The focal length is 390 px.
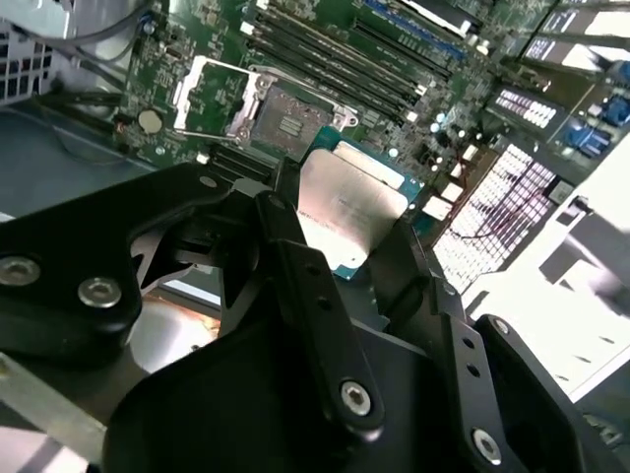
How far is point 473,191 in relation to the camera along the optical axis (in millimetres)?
334

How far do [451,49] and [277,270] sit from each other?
0.970 ft

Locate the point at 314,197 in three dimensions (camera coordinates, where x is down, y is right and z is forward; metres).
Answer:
(-0.014, 0.000, 0.148)

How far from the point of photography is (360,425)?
60mm

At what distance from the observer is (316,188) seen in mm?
146

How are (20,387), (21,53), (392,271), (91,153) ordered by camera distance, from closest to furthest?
(20,387)
(392,271)
(21,53)
(91,153)

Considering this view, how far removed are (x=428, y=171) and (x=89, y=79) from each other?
0.317m

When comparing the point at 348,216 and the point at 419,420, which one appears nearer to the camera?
the point at 419,420

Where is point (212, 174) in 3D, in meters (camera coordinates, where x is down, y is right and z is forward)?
(-0.017, -0.030, 0.115)

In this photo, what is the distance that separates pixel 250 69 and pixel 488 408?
0.311m

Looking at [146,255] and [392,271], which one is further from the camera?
[392,271]

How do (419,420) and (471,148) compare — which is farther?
(471,148)

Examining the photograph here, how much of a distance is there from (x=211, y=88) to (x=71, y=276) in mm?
299

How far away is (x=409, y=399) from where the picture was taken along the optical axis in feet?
0.256

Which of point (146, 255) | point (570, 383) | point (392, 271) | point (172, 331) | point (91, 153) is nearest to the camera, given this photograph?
point (146, 255)

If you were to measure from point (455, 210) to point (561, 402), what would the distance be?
273 millimetres

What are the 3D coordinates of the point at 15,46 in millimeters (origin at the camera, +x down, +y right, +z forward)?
(-135, -216, 279)

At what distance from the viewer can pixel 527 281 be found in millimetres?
448

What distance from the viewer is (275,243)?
94mm

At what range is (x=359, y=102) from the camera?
13.11 inches

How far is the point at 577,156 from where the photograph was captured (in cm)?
23.1

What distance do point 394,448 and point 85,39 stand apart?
300 millimetres

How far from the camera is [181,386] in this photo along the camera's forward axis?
0.201 feet
